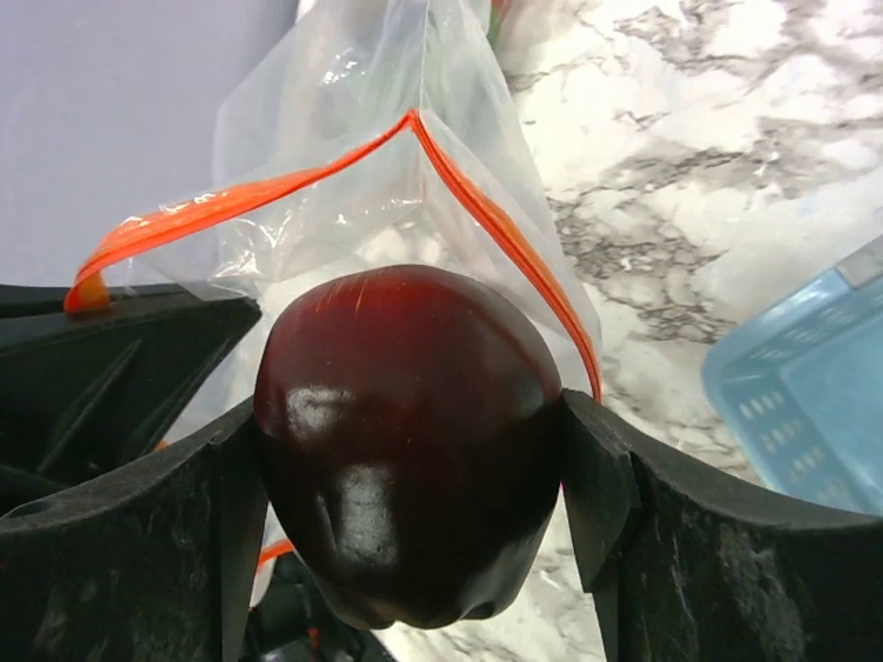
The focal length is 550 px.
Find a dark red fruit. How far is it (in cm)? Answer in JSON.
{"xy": [409, 386], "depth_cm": 10.5}
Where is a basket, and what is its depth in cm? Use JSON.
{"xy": [792, 379], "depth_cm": 27.3}
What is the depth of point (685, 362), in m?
0.313
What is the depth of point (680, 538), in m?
0.072
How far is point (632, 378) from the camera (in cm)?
33.5
